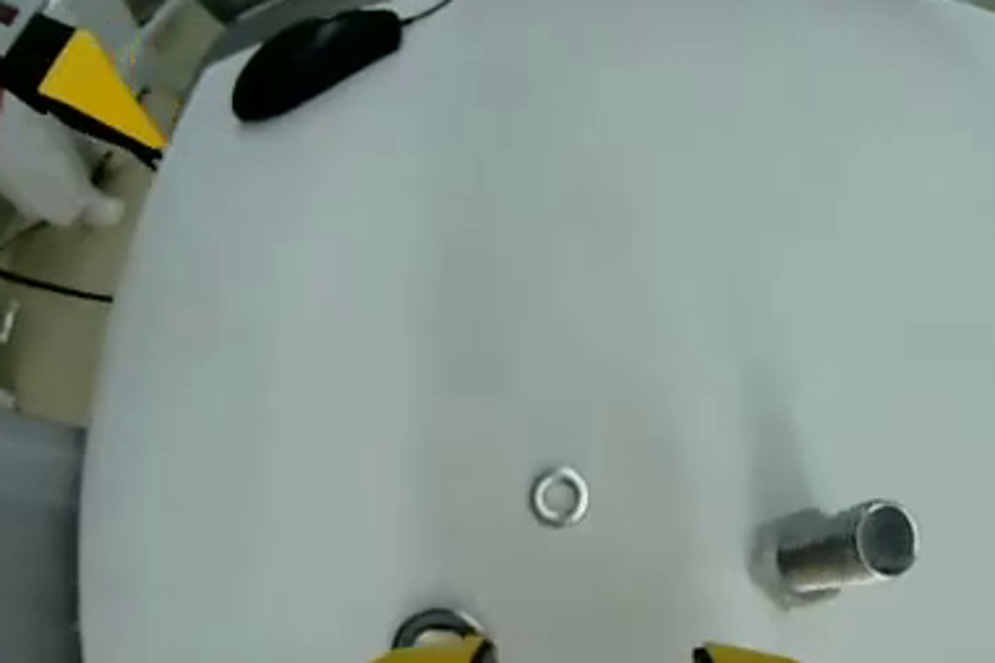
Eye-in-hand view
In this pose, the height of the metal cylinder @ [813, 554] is 0.066 metres.
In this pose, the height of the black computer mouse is 0.034 metres.
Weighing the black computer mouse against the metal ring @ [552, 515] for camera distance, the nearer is the metal ring.
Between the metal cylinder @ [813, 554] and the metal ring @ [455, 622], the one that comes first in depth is the metal cylinder.
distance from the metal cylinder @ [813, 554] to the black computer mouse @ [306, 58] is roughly 0.326 metres
